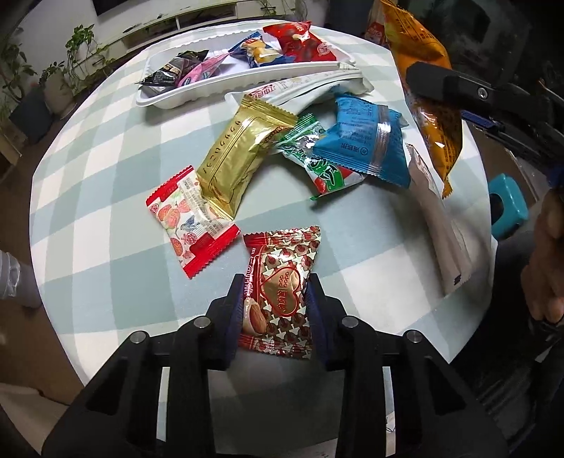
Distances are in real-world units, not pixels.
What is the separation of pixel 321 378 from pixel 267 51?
0.323 m

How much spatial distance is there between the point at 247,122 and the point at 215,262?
9.7 cm

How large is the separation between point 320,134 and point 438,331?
177 mm

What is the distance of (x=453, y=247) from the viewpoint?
0.109 meters

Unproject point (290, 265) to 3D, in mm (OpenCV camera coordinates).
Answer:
(8, 22, 118)

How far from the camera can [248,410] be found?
0.092 m

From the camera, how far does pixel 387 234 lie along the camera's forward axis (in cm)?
14.1

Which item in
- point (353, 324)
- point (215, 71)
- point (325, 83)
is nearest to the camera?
point (353, 324)

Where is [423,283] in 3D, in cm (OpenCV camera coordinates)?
(10.4, 4.1, 12.3)

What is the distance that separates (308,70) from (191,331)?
0.270 metres

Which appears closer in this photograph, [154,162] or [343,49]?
[154,162]

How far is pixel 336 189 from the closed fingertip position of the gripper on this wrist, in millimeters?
72

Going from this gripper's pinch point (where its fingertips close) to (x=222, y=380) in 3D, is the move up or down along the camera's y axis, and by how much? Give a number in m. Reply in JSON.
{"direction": "down", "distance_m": 0.056}

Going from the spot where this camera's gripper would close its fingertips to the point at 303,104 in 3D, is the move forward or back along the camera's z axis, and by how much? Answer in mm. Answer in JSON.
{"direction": "forward", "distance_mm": 33}

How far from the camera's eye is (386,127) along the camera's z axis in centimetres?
13.8

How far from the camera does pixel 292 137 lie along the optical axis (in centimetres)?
15.9

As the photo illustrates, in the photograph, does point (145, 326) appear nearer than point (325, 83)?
Yes

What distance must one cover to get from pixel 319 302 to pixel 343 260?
0.048 meters

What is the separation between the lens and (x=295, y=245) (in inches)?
4.89

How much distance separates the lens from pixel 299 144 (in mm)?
155

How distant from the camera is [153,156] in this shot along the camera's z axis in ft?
0.562

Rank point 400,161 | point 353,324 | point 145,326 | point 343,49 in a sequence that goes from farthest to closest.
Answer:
point 343,49 > point 400,161 > point 145,326 > point 353,324

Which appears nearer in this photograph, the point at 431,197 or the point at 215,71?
the point at 431,197

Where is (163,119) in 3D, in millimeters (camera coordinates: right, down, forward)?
(-122, -115, 194)

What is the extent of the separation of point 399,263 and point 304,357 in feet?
0.288

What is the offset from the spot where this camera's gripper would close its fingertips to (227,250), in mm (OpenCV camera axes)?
(-30, -19, 6)

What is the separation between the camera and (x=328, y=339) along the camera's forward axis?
0.072 meters
